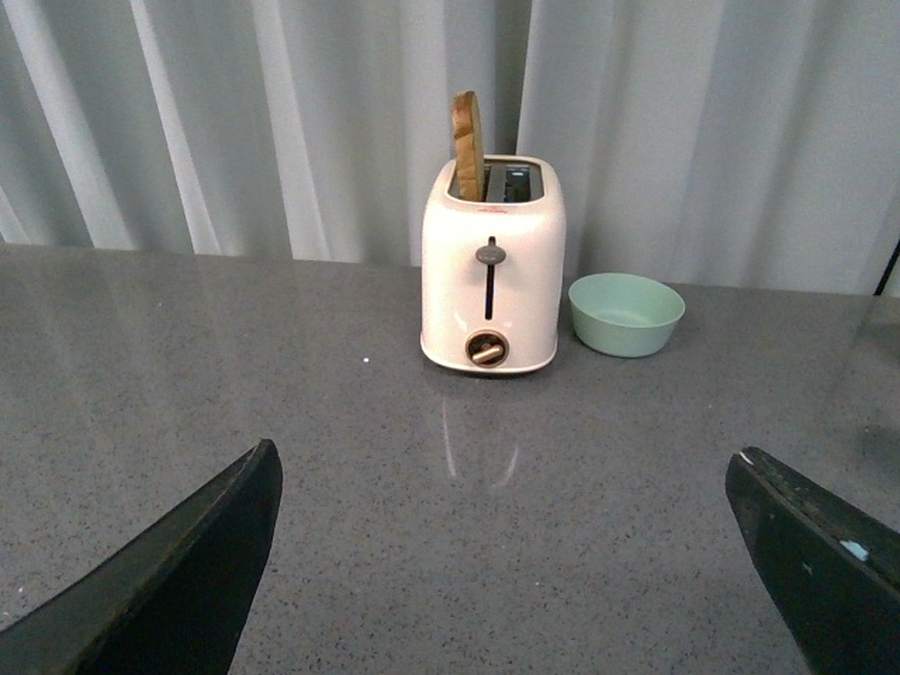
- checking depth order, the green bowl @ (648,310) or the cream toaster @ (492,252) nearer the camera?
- the cream toaster
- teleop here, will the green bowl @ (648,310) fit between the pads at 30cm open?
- yes
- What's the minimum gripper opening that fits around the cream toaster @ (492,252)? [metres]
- 0.121m
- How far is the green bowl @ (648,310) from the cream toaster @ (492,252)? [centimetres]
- 26.7cm
